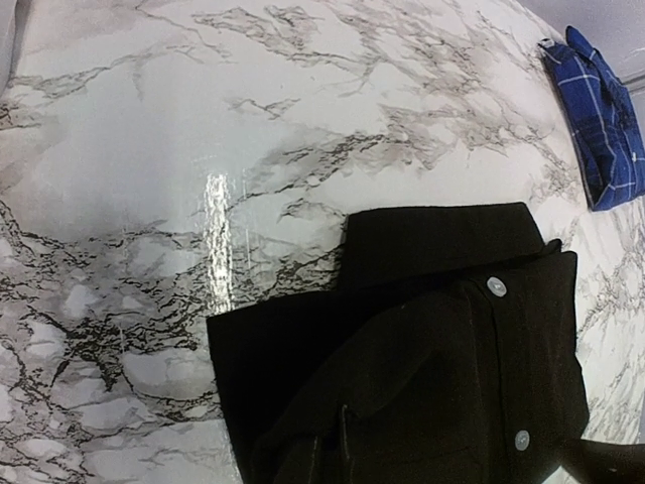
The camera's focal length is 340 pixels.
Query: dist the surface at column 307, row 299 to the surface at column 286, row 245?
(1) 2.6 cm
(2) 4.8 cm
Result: (1) 2.6 cm
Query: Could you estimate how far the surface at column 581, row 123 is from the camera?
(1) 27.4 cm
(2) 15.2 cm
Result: (1) 27.4 cm
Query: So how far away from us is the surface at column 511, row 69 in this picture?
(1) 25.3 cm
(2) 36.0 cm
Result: (1) 25.3 cm
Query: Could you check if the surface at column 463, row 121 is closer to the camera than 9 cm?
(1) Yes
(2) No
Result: (2) No
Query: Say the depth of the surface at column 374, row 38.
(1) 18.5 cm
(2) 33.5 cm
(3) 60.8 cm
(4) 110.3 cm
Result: (1) 18.5 cm
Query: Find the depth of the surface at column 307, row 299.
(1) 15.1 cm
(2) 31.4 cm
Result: (1) 15.1 cm
